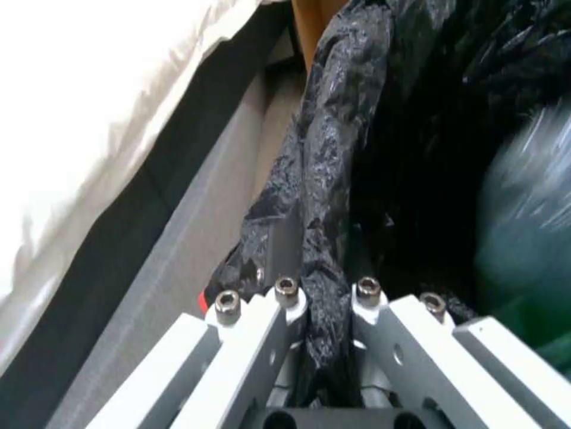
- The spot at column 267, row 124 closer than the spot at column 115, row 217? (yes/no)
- No.
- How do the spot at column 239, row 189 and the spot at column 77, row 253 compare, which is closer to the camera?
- The spot at column 77, row 253.
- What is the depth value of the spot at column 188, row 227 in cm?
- 50.7 cm.
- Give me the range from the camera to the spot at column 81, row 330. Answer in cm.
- 35.8 cm.
